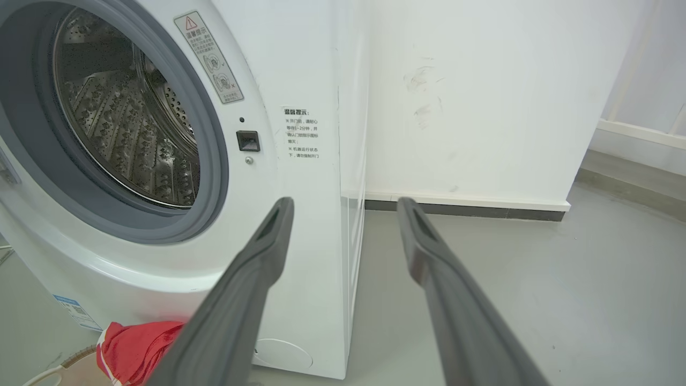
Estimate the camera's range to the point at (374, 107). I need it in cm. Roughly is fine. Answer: The distance between the lens and the point at (374, 107) is 83cm.
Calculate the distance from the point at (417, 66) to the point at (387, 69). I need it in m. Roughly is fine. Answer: The distance from the point at (417, 66) to the point at (387, 69) is 0.09m.
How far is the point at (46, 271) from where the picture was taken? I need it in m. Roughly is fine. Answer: The estimated depth of the point at (46, 271) from the camera is 0.46m.
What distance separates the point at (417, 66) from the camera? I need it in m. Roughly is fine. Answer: Measured from the camera, the point at (417, 66) is 0.76m away.
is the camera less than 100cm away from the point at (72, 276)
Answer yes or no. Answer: yes
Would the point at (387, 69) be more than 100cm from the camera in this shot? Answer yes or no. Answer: no
